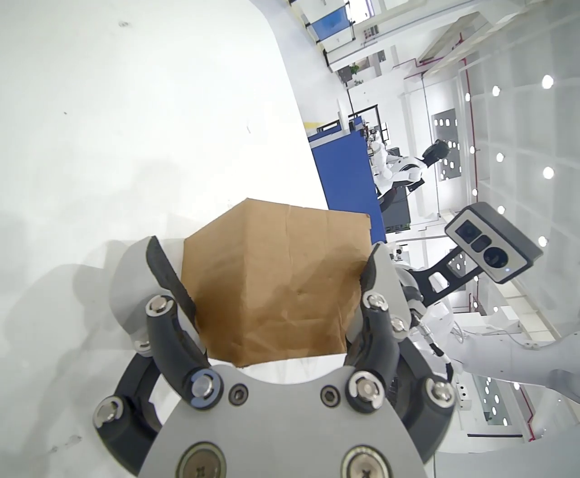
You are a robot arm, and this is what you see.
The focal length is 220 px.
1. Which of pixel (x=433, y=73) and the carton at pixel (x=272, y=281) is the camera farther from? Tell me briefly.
Pixel (x=433, y=73) is the farther one.
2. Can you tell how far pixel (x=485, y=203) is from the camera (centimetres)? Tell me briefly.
Looks like 18.5 centimetres.
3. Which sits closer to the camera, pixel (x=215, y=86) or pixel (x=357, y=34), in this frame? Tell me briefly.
Should be pixel (x=215, y=86).
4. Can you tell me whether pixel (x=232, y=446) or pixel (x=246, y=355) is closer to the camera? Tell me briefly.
That would be pixel (x=232, y=446).
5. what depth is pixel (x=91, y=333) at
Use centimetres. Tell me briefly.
Looks like 10.4 centimetres.
